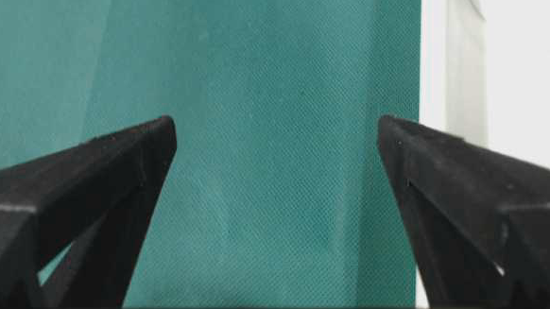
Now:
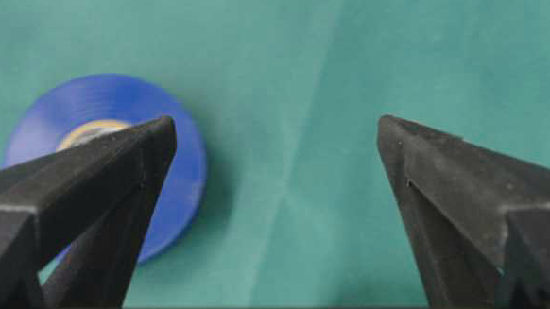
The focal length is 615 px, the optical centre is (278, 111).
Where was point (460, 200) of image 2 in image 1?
on the gripper
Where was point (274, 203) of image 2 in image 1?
hidden
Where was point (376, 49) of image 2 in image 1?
[145, 59]
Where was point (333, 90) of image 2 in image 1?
[105, 107]
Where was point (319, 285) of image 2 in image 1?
hidden
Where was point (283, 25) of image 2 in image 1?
[49, 52]
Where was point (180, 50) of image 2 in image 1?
out of view
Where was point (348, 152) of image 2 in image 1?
hidden
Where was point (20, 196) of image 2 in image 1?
on the gripper
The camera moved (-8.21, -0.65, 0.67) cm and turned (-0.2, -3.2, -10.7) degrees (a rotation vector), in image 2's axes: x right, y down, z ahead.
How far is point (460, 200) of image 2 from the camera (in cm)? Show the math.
In image 1: it moves with the camera, so can't triangulate
Estimated depth: about 10.1 cm
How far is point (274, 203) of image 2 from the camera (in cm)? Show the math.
In image 1: hidden, so can't triangulate
Estimated depth: about 24.8 cm
